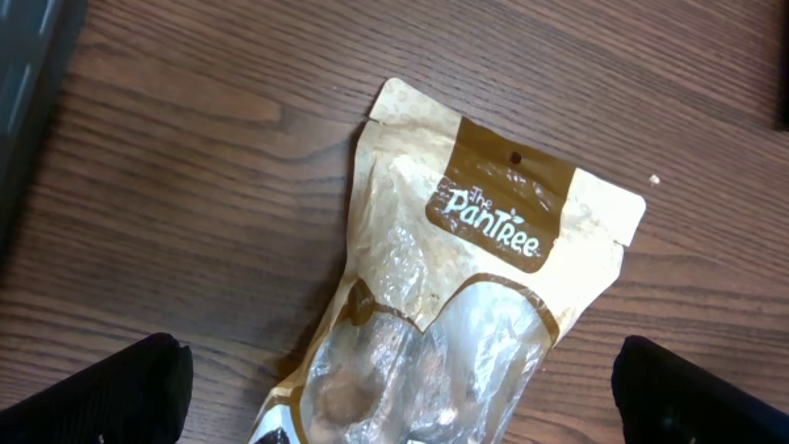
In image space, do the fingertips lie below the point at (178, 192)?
yes

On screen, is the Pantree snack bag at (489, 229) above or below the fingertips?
above

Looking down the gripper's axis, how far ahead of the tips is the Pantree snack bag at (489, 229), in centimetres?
11.4 centimetres

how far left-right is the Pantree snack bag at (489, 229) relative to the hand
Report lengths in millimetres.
51 millimetres to the right

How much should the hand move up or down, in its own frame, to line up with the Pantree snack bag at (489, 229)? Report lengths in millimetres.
29 millimetres down

